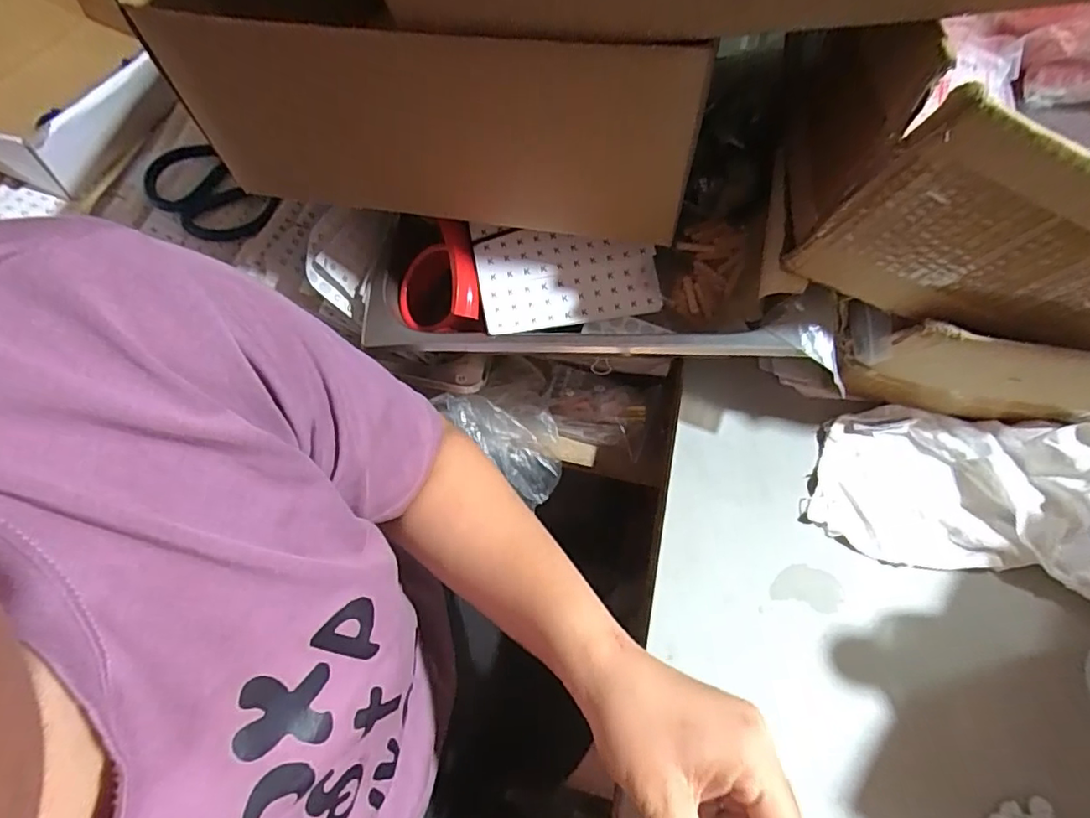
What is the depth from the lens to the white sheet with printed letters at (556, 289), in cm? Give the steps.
Edge pixels: (478, 285), (654, 261)
Physical size across the line of sight: about 12.6 cm
Size in pixels = sqrt((654 - 478)^2 + (285 - 261)^2) = 178 px
Focal length: about 550 px
Depth = focal length * physical size / size in pixels = 550 * 12.6 / 178 = 38.9 cm
